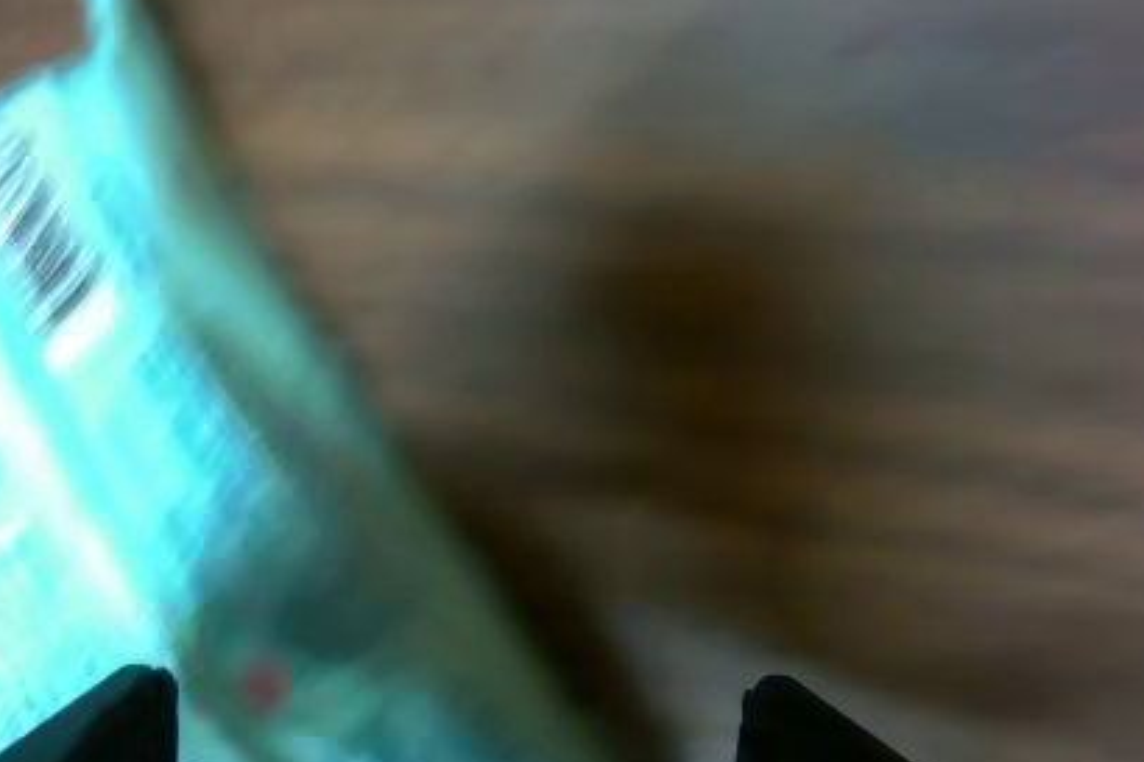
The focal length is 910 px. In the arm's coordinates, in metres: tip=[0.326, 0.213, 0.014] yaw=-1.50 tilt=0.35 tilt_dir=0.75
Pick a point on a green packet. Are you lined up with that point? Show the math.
Green packet: at (76, 484)
Where the gripper would land: (487, 662)
Error right in the picture ≈ -0.044 m
Error up in the picture ≈ 0.023 m
Picture right, in the arm's axes = (cos(yaw), sin(yaw)) = (cos(-1.50), sin(-1.50)) = (0.071, -0.997)
Picture up, in the arm's axes = (-sin(yaw), cos(yaw)) = (0.997, 0.071)
Move = error right * picture right + error up * picture up = -0.044 * (0.071, -0.997) + 0.023 * (0.997, 0.071) = (0.020, 0.046) m
Target = tip + move = (0.326, 0.213) + (0.020, 0.046) = (0.346, 0.259) m
Length of the move = sqrt(0.020^2 + 0.046^2) = 0.050 m
Lined up (within 0.02 m)? 0.050 >= 0.02, so no
